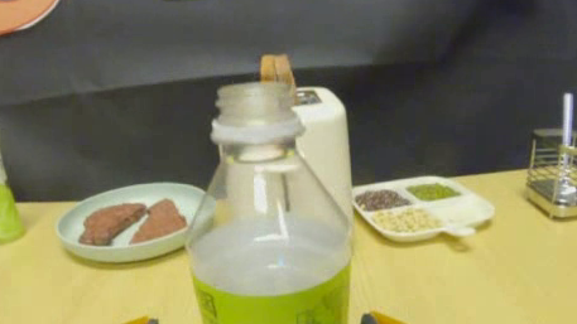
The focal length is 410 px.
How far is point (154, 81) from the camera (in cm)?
64.3
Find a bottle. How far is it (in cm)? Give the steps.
Pixel: (268, 235)
Edges: (190, 265), (349, 271)
Size in the image = sqrt((349 - 190)**2 + (271 - 265)**2) = 159 px
Physical size ~ 5.4 cm
Depth = focal length * physical size / size in the image = 410 * 5.4 / 159 = 13.9 cm
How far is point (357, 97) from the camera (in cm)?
63.7
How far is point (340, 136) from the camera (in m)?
0.36
